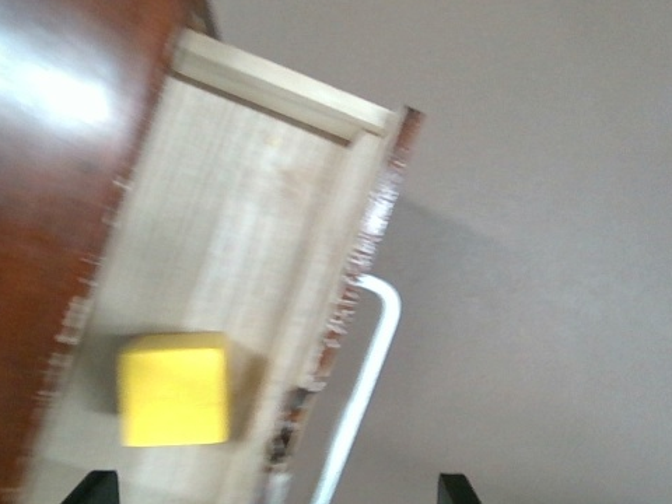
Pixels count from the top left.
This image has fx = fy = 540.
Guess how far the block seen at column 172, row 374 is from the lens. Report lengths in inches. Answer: Approximately 10.6 inches.
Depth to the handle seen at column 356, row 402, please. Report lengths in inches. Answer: The depth is 18.1 inches.
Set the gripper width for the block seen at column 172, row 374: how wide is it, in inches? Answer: That'd be about 2.1 inches.
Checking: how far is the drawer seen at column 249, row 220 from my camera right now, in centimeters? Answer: 29.5 centimeters from the camera.
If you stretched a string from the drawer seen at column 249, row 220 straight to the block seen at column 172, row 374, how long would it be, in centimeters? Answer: My estimate is 9.1 centimeters.
